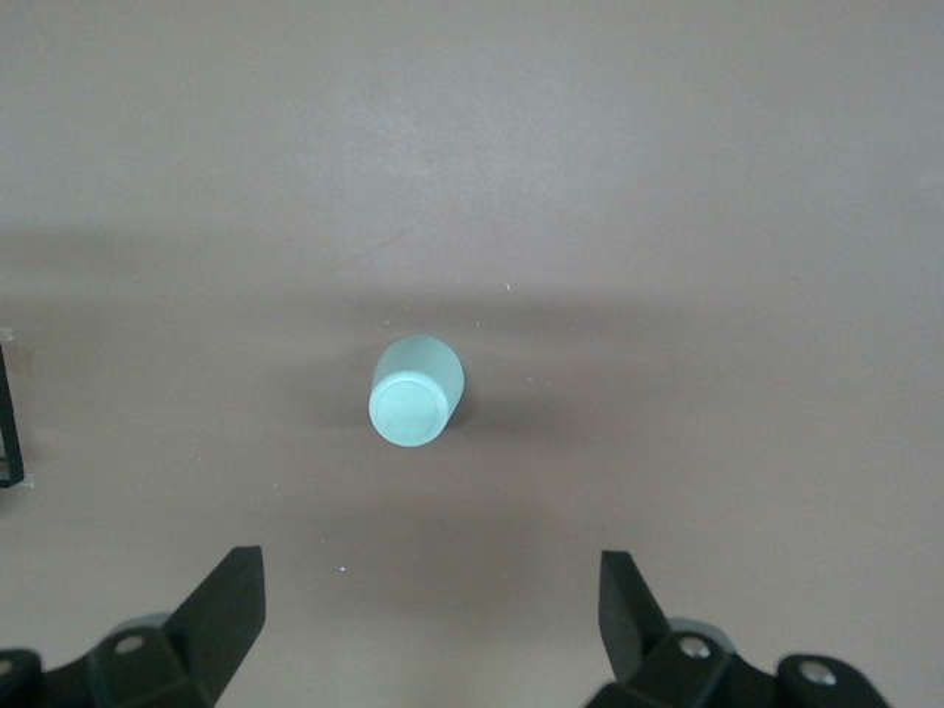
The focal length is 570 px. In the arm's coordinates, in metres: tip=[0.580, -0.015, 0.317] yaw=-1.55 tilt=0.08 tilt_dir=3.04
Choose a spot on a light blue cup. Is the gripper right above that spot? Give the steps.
Light blue cup: pixel (418, 375)
Spot straight below the gripper: (462, 352)
Offset right in the image ≈ -0.029 m
Offset up in the image ≈ 0.000 m
Image right, in the arm's axes = (cos(yaw), sin(yaw)) = (cos(-1.55), sin(-1.55)) = (0.021, -1.000)
Image up, in the arm's axes = (-sin(yaw), cos(yaw)) = (1.000, 0.021)
Move = offset right × image right + offset up × image up = -0.029 × (0.021, -1.000) + 0.000 × (1.000, 0.021) = (-0.001, 0.029) m
Target = tip + move = (0.580, -0.015) + (-0.001, 0.029) = (0.579, 0.014) m
Distance to move = √((-0.001)² + 0.029²) = 0.029 m
Lined up (within 0.02 m)? 0.029 ≥ 0.02, so no
